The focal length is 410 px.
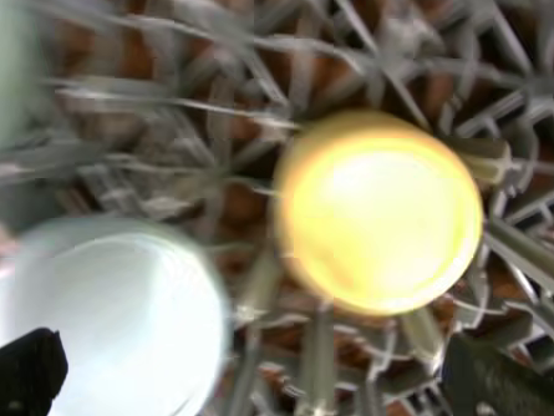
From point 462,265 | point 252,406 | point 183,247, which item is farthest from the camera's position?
point 252,406

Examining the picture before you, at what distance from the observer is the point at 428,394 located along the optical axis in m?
0.25

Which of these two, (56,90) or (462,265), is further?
(56,90)

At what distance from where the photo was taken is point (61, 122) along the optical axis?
0.23 meters

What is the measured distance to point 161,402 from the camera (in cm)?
16.2

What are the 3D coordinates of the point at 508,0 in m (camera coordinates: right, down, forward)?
(0.108, -0.097, 0.194)

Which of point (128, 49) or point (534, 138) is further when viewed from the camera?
point (128, 49)

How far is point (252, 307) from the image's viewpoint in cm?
16.1

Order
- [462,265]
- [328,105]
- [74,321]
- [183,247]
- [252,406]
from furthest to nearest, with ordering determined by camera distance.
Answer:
[252,406]
[328,105]
[183,247]
[74,321]
[462,265]

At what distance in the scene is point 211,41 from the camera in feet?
0.70

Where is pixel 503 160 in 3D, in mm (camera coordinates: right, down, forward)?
(73, -16, 136)

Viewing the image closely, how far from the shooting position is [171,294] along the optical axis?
0.17 meters

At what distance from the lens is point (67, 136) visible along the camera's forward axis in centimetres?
23.2

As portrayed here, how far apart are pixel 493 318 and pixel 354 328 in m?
0.08

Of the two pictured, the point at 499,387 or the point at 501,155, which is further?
the point at 501,155

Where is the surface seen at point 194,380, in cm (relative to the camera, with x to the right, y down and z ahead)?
(-3.5, 7.4, 17.2)

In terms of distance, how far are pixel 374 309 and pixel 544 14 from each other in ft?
0.55

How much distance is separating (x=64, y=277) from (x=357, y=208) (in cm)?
11.2

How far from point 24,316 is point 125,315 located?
0.119 ft

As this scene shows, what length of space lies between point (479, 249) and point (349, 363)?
0.10 metres

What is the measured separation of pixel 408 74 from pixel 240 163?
0.328ft

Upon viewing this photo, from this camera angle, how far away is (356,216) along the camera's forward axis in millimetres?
119

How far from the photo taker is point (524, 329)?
23.1cm
